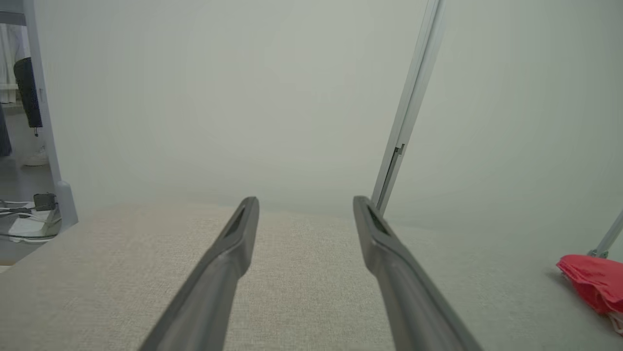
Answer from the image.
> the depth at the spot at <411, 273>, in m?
Roughly 0.067 meters from the viewpoint.
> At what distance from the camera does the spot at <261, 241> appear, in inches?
It's about 14.6 inches away.
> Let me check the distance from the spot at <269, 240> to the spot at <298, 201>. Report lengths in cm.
About 40.1 centimeters, straight-line.
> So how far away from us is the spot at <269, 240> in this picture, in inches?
It's about 14.9 inches away.
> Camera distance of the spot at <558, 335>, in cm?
About 28.7 centimeters.
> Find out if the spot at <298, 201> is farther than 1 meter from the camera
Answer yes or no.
No
